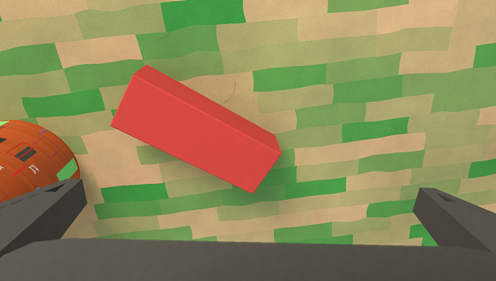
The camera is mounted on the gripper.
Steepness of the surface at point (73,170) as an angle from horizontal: 89 degrees
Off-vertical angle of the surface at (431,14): 90 degrees
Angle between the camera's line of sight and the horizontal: 65 degrees
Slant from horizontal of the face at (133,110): 0 degrees
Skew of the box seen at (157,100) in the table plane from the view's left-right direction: 31 degrees
